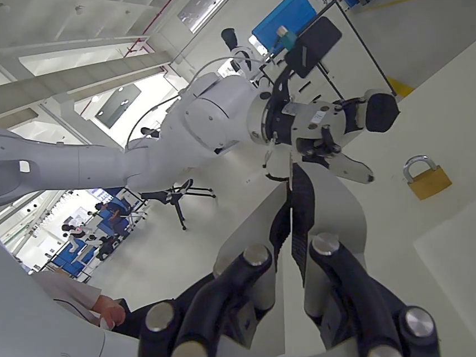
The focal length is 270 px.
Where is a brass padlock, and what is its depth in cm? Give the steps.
Location: (428, 183)
Endpoints: (409, 185), (438, 166)
Size in the image = sqrt((438 - 409)**2 + (185 - 166)**2) = 35 px
Actual size ~ 4.0 cm
Distance from the camera = focal length * actual size / size in the image = 270 * 4.0 / 35 = 30.9 cm
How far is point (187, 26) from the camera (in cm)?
519.6
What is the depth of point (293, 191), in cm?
12.1
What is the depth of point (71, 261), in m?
4.225
